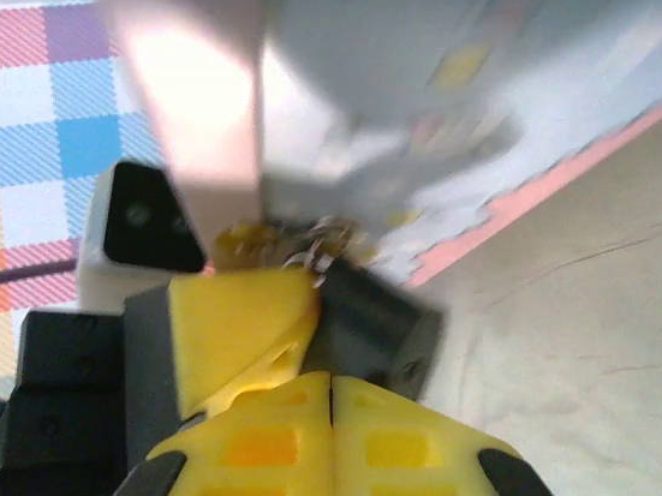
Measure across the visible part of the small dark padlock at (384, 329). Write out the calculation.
True span ≈ 2.6 cm
Endpoints: (320, 313), (438, 344)
Span in pixels = √((438 − 320)² + (344 − 313)²) = 122 px
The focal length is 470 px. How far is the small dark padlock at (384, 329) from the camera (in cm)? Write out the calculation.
Distance from the camera = focal length × true span / span in pixels = 470 × 2.6 / 122 = 10.0 cm
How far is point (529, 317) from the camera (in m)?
0.151
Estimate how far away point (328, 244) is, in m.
0.112
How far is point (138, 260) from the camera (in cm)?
17.0
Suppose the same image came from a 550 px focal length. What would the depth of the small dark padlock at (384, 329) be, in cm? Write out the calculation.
Distance from the camera = focal length × true span / span in pixels = 550 × 2.6 / 122 = 11.7 cm
